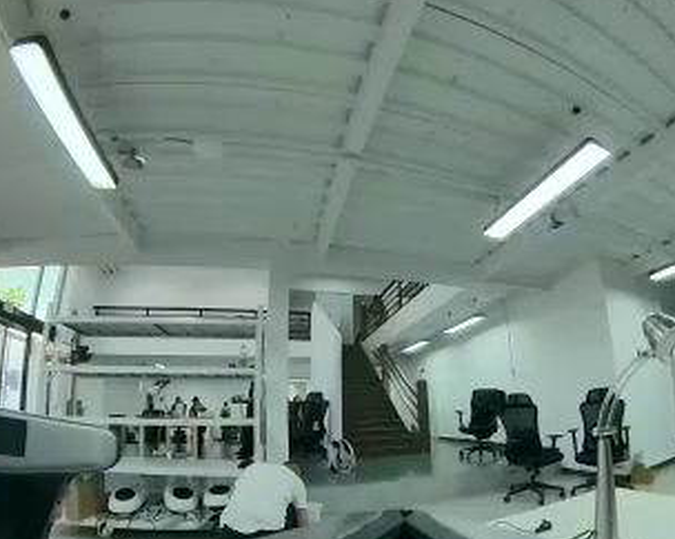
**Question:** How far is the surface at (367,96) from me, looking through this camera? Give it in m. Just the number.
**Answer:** 1.89

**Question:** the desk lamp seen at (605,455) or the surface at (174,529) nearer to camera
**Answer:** desk lamp seen at (605,455)

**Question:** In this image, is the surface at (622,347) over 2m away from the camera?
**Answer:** Yes

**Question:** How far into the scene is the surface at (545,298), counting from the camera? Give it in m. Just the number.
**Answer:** 4.22

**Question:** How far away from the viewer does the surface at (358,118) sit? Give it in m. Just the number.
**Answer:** 2.05

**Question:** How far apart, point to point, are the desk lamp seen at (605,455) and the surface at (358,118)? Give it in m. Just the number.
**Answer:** 2.08

